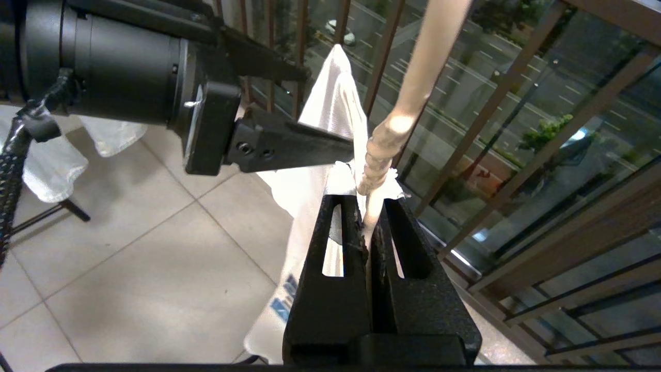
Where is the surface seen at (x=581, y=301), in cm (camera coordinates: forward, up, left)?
(71.7, -25.0, -55.0)

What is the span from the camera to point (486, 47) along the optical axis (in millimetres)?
576

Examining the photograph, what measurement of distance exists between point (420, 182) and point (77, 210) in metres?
1.27

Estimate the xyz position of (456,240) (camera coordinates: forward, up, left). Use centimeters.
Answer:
(91.3, -14.6, -34.7)

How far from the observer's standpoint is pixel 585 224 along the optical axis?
1.935ft

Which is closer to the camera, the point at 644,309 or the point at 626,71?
the point at 626,71

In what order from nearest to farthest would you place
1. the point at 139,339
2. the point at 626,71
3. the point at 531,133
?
1. the point at 626,71
2. the point at 531,133
3. the point at 139,339

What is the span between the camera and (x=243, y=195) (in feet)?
4.75

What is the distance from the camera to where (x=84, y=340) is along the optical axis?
110.7 centimetres

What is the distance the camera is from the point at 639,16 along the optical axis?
39.4 cm

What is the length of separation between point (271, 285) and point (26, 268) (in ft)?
2.95

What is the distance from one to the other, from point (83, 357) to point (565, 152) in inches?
56.69

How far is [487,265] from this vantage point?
2.919 feet

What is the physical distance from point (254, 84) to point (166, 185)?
0.60m

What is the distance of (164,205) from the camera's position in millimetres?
1397

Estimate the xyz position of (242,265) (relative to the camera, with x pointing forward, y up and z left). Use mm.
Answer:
(1283, -300, 336)

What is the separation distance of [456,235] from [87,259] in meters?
1.32

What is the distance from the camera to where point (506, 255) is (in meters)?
0.81

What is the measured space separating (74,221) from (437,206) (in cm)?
138.8

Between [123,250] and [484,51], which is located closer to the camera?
[484,51]

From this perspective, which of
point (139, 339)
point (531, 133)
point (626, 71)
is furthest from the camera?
point (139, 339)

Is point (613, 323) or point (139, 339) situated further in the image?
point (139, 339)

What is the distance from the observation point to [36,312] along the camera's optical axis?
3.758 feet
